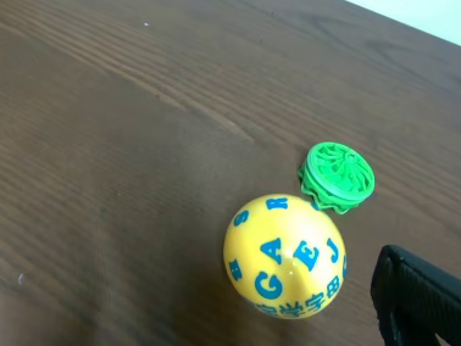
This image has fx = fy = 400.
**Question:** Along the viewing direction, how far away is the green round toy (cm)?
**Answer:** ~28.7 cm.

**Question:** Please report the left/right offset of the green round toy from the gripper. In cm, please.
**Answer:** Right 11.5 cm.

